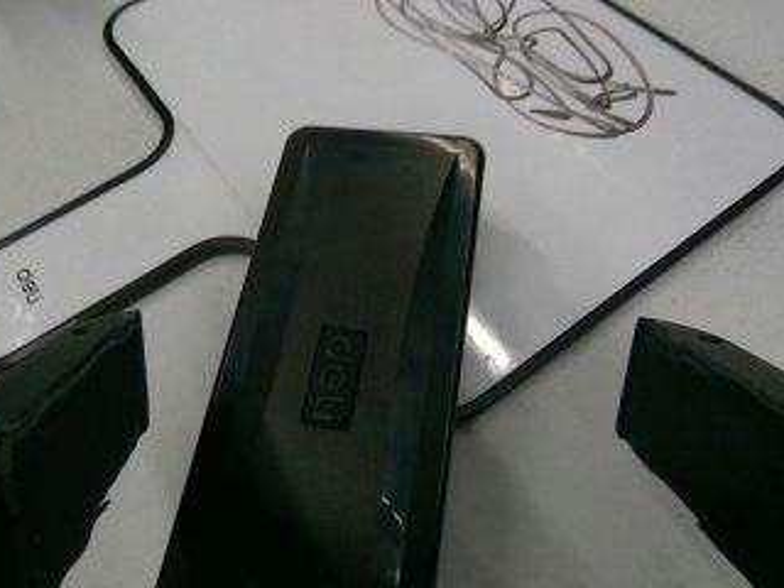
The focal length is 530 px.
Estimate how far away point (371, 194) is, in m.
0.122
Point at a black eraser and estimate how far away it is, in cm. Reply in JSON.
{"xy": [361, 356], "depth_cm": 10.7}
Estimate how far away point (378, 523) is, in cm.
9.4
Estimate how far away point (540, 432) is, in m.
0.128
